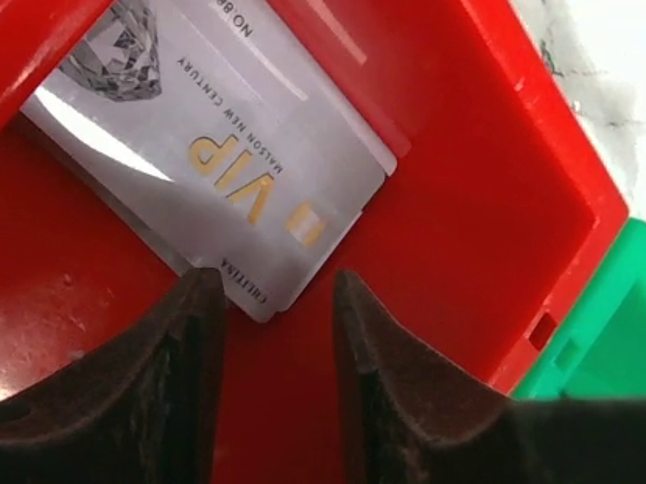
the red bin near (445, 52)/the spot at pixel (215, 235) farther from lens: the spot at pixel (215, 235)
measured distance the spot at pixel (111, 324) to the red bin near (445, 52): 0.104 m
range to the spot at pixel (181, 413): 0.099 m
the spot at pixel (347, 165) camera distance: 0.179 m
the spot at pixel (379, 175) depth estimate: 0.184 m
